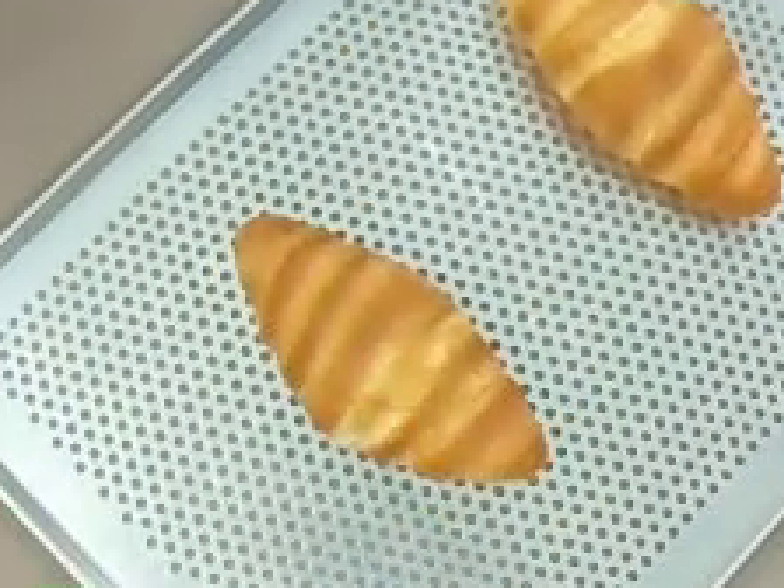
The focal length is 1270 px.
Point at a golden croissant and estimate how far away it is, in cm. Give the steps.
Pixel: (390, 372)
Opposite edges: (257, 218), (487, 481)
Apparent size = sqrt((487 - 257)^2 + (481 - 218)^2) = 349 px
Physical size: about 13.6 cm
Depth = focal length * physical size / apparent size = 1270 * 13.6 / 349 = 49.5 cm
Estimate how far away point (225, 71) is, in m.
0.525
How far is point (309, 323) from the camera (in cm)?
47.1
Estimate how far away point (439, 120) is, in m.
0.529
